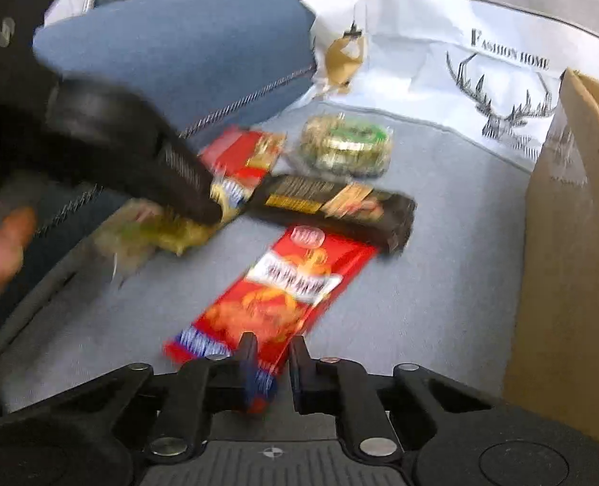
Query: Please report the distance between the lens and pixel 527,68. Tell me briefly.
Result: 0.400 m.
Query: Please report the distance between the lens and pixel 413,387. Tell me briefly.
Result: 0.079 m.
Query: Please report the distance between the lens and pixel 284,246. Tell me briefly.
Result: 0.225 m.
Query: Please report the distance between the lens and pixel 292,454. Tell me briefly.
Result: 0.054 m.
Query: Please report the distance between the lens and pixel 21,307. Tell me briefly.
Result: 0.190 m.
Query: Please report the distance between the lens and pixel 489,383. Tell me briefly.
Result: 0.170 m.
